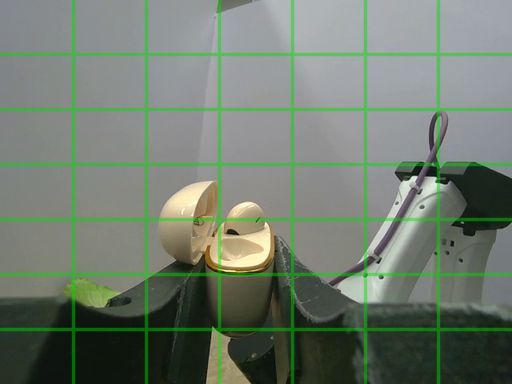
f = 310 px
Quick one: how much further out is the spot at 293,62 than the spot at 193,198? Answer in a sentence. I'd say 79.6 cm.
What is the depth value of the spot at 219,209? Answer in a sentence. I'd estimate 102.0 cm.
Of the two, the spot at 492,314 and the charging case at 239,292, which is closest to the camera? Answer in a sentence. The closer one is the spot at 492,314.
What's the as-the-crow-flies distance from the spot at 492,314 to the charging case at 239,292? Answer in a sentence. I get 7.5 cm.
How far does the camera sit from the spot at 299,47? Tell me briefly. Around 89.3 cm.
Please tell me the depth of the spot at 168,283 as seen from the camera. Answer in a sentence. Its depth is about 8.8 cm.
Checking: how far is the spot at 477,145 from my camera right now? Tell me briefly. Approximately 67.6 cm.
